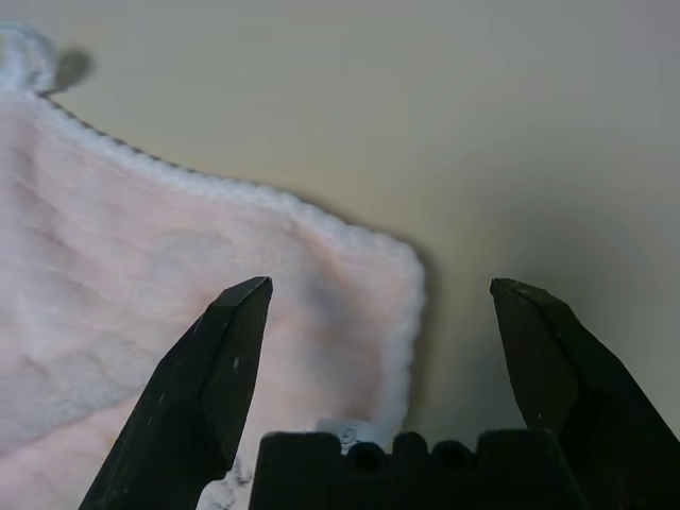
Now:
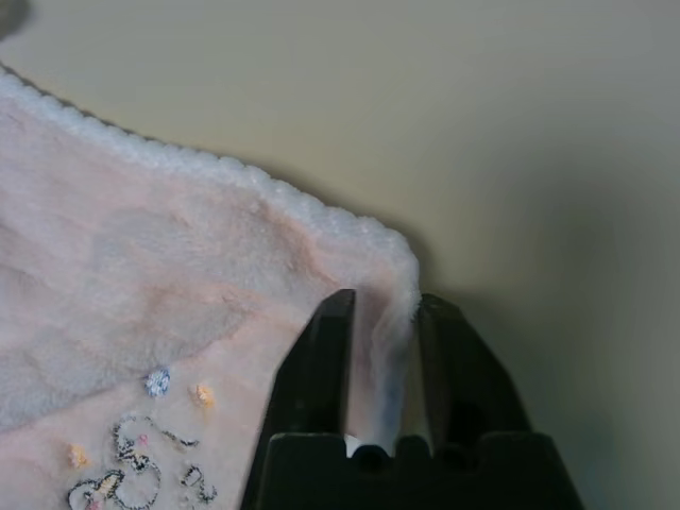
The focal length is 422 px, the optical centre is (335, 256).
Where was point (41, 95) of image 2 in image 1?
[99, 135]
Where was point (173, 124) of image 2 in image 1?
[214, 159]
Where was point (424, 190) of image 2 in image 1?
[431, 212]
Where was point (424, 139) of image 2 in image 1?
[430, 169]
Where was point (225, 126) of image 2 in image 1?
[259, 160]
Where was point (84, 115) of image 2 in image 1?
[136, 151]
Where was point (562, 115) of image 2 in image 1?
[545, 147]
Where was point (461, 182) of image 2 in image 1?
[463, 204]
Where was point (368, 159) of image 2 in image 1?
[382, 186]
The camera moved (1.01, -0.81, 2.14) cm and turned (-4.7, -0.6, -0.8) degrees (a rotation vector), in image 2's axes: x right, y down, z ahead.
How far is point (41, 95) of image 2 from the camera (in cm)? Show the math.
Match in image 1: (99, 135)
Lens distortion: small
Without the rotation = (99, 135) rotated by (4.7, 0.6, 0.8) degrees = (100, 94)
Shift in x = 100 − 41 = 59 px
Pixels from centre = 100 − 335 = -235 px
Depth = (focal length × move right − pixels from centre × move ahead) / shift = (422 × 1.01 − (-235) × 2.14) / 59 = (426.22 − (-502.9)) / 59 = 929.12 / 59 = 15.7 cm
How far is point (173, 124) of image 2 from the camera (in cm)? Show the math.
Match in image 1: (214, 159)
Lens distortion: small
Without the rotation = (214, 159) rotated by (4.7, 0.6, 0.8) degrees = (218, 120)
Shift in x = 218 − 173 = 45 px
Pixels from centre = 218 − 335 = -117 px
Depth = (focal length × move right − pixels from centre × move ahead) / shift = (422 × 1.01 − (-117) × 2.14) / 45 = (426.22 − (-250.38)) / 45 = 676.6 / 45 = 15.0 cm
